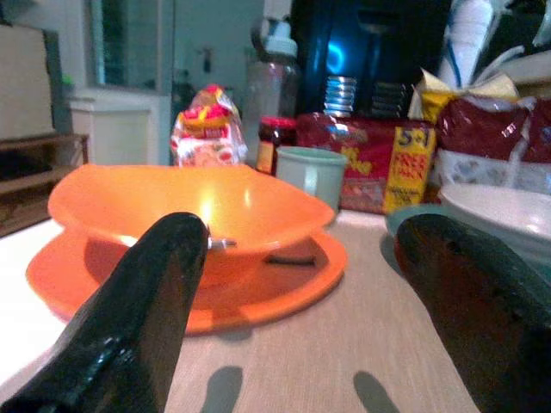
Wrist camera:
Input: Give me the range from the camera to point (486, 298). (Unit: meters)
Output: Somewhere near 0.066 m.
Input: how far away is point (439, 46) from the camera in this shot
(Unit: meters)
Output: It's 0.581 m away.
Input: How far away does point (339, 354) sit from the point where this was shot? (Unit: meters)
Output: Around 0.198 m.
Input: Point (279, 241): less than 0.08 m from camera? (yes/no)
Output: No
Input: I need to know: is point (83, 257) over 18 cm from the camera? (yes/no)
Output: Yes
